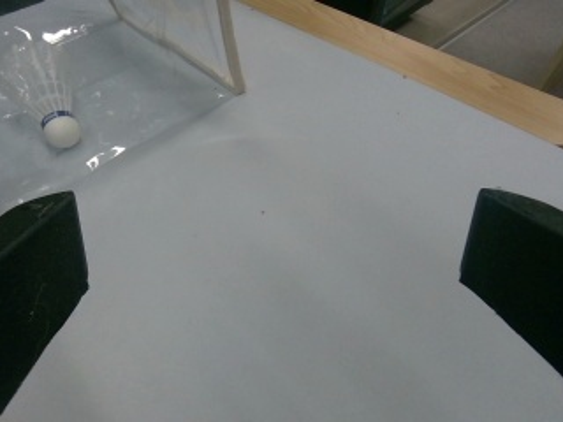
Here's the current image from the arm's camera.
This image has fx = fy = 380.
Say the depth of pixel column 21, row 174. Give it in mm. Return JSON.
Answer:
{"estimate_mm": 268}
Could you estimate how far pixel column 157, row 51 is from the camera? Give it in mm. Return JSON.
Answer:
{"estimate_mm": 374}
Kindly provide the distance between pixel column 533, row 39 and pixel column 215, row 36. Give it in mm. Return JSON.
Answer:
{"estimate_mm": 1912}
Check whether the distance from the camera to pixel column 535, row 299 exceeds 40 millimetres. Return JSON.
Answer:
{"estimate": true}
